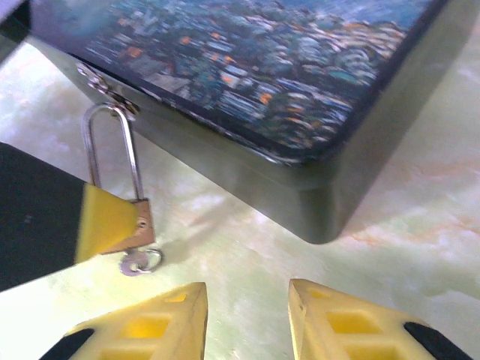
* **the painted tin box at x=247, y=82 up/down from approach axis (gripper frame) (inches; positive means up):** 2.4
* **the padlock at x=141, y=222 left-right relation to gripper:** left
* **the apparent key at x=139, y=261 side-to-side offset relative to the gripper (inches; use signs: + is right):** -2.4
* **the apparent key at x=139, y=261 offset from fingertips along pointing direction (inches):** 2.6
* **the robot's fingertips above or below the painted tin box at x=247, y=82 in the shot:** below
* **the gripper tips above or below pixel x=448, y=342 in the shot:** above
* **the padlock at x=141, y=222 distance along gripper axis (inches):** 2.6
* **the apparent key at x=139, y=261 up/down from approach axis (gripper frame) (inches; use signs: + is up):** -1.7
